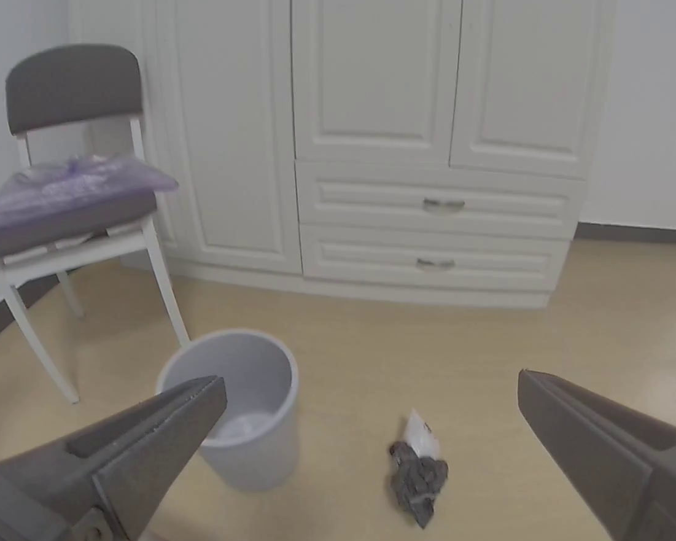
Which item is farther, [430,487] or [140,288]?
[140,288]

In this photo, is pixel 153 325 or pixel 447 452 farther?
pixel 153 325

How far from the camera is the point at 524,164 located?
69.1 cm

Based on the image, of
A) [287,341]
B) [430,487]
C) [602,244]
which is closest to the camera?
[430,487]

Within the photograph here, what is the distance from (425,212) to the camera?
814mm

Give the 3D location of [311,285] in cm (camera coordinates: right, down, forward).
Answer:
(-8.5, 4.8, 103.4)

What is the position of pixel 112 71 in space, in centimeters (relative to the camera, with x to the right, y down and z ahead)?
(-62.8, -50.5, 65.4)

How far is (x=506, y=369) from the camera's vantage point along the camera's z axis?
75.9 centimetres

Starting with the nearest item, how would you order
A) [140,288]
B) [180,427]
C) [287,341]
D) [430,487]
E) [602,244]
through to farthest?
[180,427]
[430,487]
[287,341]
[140,288]
[602,244]

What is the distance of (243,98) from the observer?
2.397 feet

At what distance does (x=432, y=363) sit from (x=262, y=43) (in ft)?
2.99

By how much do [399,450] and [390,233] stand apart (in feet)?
1.77

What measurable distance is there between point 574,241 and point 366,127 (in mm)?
1243

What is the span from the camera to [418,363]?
80.3 centimetres

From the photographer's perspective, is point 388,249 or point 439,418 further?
point 388,249

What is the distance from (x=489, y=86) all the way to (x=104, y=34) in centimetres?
111.0

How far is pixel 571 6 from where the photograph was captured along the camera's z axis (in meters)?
0.45

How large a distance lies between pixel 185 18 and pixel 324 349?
0.95 m

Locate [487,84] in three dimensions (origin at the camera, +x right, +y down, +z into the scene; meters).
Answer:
(0.346, -0.424, 0.608)

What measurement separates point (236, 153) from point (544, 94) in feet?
2.67

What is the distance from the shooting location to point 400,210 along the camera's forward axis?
82.5cm

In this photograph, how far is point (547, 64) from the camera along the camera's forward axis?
1.790 feet

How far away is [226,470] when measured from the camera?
18.35 inches
